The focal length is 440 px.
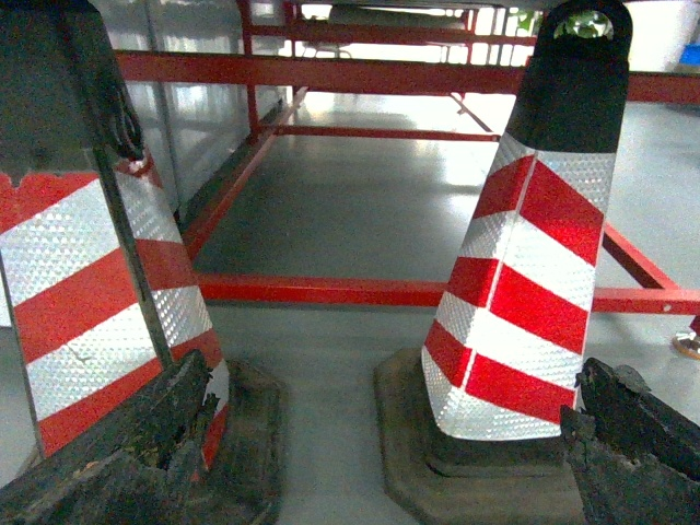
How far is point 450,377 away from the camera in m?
0.615

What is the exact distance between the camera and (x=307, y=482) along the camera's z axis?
668mm

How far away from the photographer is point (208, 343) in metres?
0.599

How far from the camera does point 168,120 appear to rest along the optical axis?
1.171m

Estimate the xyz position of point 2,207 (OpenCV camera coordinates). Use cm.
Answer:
(-32.1, -5.9, 39.5)

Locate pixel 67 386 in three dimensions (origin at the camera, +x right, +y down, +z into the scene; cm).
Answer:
(-31.0, 12.1, 46.5)

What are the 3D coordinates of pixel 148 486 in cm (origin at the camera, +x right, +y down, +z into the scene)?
(-3.6, 3.6, 7.5)

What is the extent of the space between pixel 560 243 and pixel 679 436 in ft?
1.573

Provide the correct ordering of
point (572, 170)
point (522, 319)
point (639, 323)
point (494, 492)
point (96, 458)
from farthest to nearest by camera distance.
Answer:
point (639, 323)
point (494, 492)
point (522, 319)
point (572, 170)
point (96, 458)

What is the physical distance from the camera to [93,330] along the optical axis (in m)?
0.445

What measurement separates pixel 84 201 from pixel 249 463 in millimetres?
416

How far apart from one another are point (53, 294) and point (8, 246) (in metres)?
0.057

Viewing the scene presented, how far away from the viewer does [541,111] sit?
46.7 cm

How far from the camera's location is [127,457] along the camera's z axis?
70mm

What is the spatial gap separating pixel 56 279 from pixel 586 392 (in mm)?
464

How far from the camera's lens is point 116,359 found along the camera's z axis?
457mm

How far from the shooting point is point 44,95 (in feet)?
1.197

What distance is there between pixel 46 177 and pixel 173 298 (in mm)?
169

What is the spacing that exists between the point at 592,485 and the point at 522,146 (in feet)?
1.498

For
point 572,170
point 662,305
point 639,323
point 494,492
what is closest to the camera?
point 572,170

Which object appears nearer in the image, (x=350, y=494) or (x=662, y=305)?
(x=350, y=494)

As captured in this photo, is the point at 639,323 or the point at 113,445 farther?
the point at 639,323

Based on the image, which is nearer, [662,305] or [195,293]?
[195,293]
